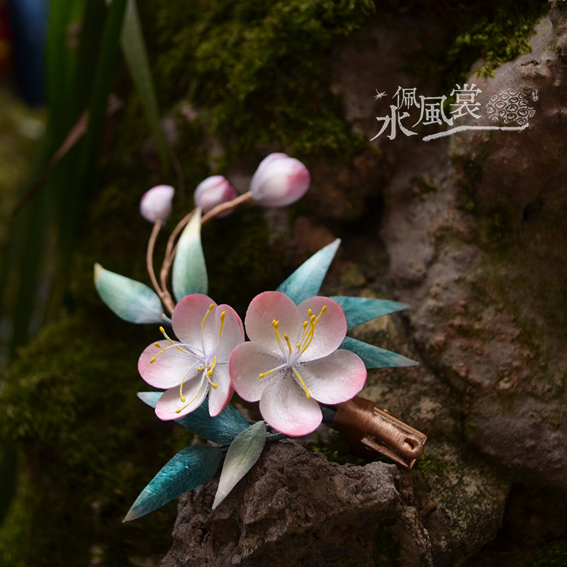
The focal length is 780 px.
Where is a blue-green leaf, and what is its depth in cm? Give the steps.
Location: (205, 422)
Endpoints: (137, 396), (241, 431)
Apparent size = √((241 - 137)² + (431 - 396)²) = 110 px
True size ≈ 2.8 cm
Distance = focal length × true size / apparent size = 780 × 2.8 / 110 = 19.9 cm
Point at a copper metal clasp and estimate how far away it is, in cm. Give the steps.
Location: (379, 431)
Endpoints: (337, 407), (421, 453)
Apparent size = √((421 - 337)² + (453 - 407)²) = 96 px
True size ≈ 2.4 cm
Distance = focal length × true size / apparent size = 780 × 2.4 / 96 = 19.5 cm
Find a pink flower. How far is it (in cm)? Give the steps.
Location: (295, 361)
Endpoints: (283, 294), (306, 433)
Apparent size = √((306 - 283)² + (433 - 294)²) = 141 px
True size ≈ 3.4 cm
Distance = focal length × true size / apparent size = 780 × 3.4 / 141 = 18.8 cm
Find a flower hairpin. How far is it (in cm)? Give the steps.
Location: (253, 366)
Endpoints: (162, 187), (295, 436)
Apparent size = √((295 - 162)² + (436 - 187)²) = 282 px
True size ≈ 7.2 cm
Distance = focal length × true size / apparent size = 780 × 7.2 / 282 = 19.9 cm
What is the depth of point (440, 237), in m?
0.233
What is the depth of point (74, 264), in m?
0.289
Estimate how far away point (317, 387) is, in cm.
19.0
